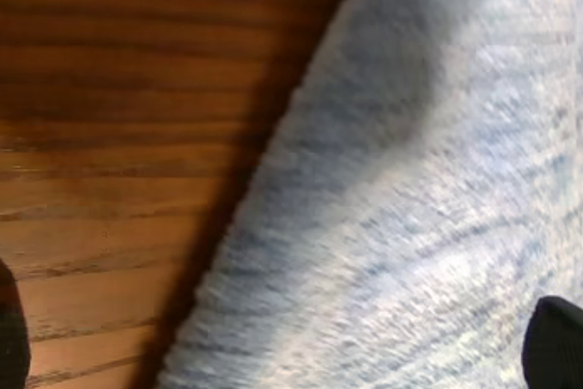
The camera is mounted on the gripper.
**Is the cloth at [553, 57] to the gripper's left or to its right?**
Right

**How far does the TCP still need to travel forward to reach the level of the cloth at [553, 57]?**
3.6 inches

